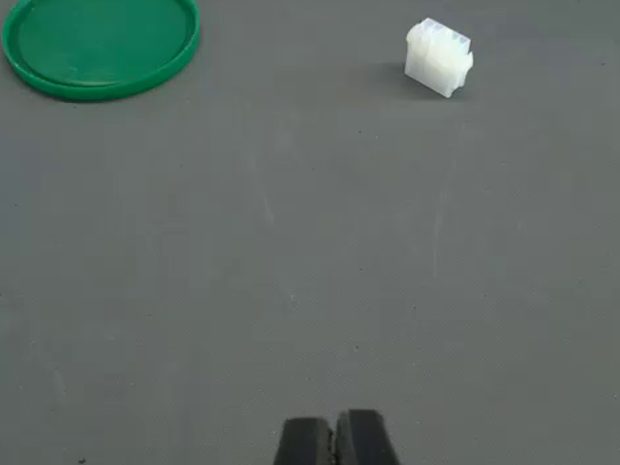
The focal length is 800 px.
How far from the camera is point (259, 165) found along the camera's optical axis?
325 millimetres

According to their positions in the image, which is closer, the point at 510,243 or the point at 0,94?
the point at 510,243

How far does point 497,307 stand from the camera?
0.935 ft

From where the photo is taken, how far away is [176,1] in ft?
1.258

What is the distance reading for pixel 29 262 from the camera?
0.966ft

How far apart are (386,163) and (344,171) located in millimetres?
18

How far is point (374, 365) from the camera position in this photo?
270 mm

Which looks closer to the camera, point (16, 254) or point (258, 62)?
point (16, 254)

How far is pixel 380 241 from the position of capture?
11.91 inches

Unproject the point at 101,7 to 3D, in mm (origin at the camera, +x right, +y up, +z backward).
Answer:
(-98, 106, -381)

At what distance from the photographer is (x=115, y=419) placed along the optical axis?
0.843 ft

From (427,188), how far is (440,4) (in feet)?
0.380

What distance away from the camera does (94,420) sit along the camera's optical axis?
0.843ft

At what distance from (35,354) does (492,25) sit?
9.81 inches

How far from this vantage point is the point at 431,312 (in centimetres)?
28.4

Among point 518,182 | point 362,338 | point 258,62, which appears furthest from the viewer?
point 258,62

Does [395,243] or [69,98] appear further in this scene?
[69,98]

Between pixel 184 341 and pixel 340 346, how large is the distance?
0.054 metres

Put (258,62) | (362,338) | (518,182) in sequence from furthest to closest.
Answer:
(258,62)
(518,182)
(362,338)

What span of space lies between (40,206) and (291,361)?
11.9 centimetres

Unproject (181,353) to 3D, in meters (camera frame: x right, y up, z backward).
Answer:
(-0.044, -0.041, -0.272)

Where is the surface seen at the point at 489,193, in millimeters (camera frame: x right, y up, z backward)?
(70, 15, -317)

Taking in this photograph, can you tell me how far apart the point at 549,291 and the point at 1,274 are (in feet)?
0.648
